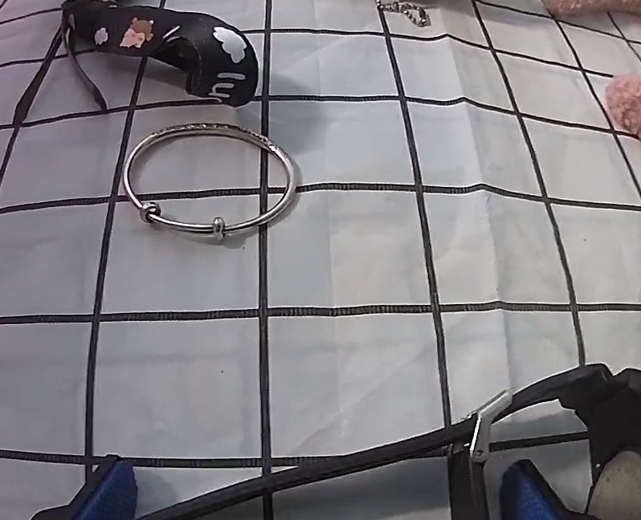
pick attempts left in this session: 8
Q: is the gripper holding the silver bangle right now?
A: No, the bangle is lying on the cloth away from the gripper.
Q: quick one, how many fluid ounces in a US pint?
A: 16 US fluid ounces
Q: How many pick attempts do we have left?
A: There are 8 pick attempts left in this session.
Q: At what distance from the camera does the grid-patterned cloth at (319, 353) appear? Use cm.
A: 12.5 centimeters
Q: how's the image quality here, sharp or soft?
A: A bit soft and grainy
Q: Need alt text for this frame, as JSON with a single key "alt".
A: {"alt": "A silver bangle and a black item with cloud prints on a white cloth with dark grid lines, with gripper parts along the bottom edge"}
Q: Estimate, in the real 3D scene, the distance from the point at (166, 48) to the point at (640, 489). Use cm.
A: 17.9 centimeters
